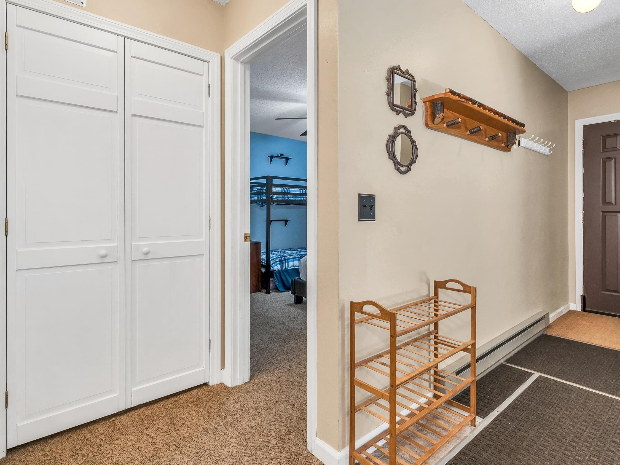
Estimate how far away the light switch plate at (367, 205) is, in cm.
149.3
